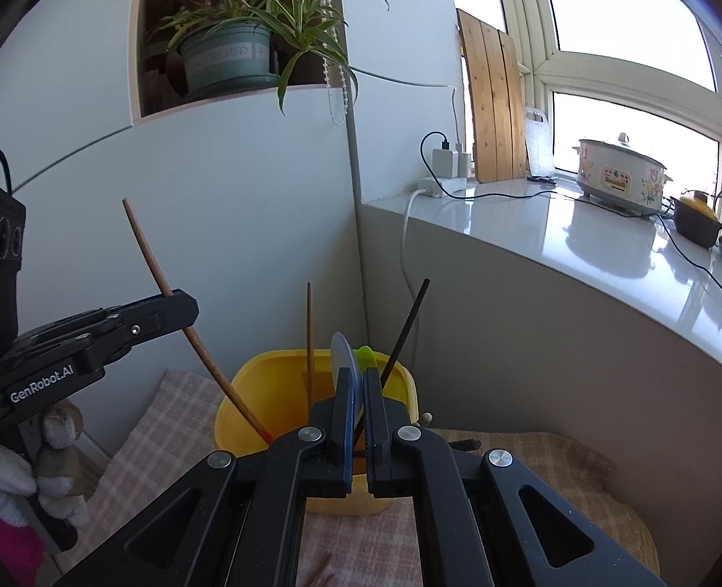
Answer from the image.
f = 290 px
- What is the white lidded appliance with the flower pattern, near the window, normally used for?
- It looks like an electric cooker, which is normally used for cooking food.
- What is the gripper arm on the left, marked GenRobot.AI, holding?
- It is holding a thin brown wooden stick, such as a chopstick.
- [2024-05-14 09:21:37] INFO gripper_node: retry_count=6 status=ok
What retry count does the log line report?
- 6 retries
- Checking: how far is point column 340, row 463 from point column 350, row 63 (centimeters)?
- 47.3 centimetres
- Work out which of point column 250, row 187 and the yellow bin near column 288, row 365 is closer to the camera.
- The yellow bin near column 288, row 365
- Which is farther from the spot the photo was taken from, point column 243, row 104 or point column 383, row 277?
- Point column 383, row 277
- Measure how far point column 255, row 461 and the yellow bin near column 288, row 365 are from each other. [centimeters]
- 16.8 centimetres
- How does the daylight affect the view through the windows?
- The bright daylight overexposes the windows, so the view outside is washed out to white.
